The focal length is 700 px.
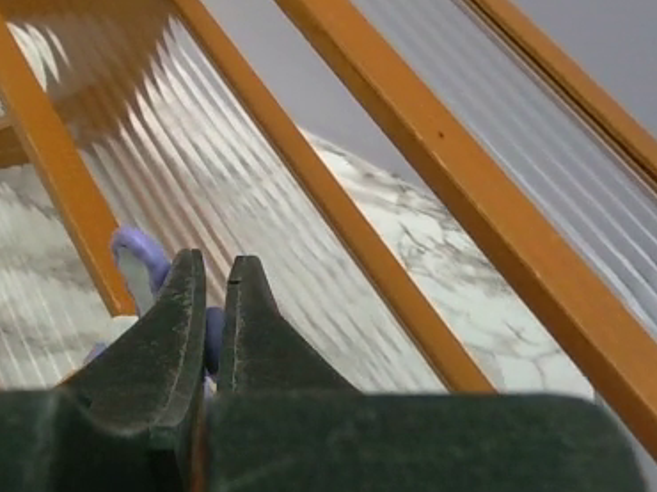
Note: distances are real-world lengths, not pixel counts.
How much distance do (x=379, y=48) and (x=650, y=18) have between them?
391 millimetres

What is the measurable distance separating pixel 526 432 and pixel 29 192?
1.617 ft

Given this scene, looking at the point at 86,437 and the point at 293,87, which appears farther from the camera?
the point at 293,87

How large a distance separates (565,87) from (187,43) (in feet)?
0.758

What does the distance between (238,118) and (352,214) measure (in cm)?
8.2

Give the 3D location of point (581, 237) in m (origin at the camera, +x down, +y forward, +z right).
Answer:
(-0.003, 0.204, 0.070)

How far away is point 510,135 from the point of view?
8.77 inches

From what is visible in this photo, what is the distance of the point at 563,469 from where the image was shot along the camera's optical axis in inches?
1.34

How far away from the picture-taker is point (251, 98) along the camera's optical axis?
1.259ft

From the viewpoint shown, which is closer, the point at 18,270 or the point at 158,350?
the point at 158,350

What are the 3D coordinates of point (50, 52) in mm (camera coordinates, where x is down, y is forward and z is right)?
(-103, 352, -149)

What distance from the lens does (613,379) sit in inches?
6.73

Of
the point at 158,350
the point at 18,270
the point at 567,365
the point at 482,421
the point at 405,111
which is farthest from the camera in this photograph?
the point at 567,365

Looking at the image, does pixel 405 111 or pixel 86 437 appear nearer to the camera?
pixel 86 437

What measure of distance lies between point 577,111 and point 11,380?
0.333 metres

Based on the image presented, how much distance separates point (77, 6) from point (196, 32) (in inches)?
2.80

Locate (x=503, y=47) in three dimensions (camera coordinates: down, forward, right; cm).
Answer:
(-7.2, 25.5, 6.3)

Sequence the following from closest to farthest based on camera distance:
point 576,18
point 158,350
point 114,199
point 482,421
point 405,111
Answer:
1. point 482,421
2. point 158,350
3. point 405,111
4. point 114,199
5. point 576,18

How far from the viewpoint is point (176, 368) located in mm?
87

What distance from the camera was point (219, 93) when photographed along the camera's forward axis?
1.244ft

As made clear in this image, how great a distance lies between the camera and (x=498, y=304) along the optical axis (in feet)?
2.015

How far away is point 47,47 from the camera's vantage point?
0.353m

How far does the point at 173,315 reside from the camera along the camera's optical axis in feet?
0.351
